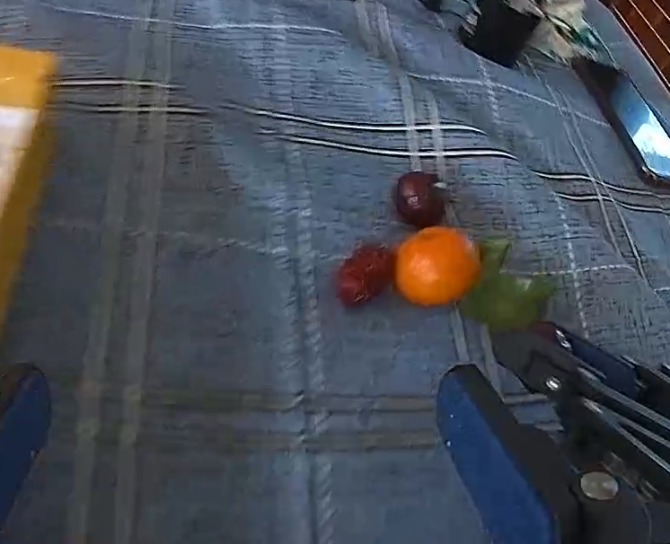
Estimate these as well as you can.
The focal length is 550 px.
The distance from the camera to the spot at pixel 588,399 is 17.8 cm.
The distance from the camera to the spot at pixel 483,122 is 35.2 cm.
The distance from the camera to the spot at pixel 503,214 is 29.8 cm.
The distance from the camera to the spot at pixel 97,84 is 24.8 cm.
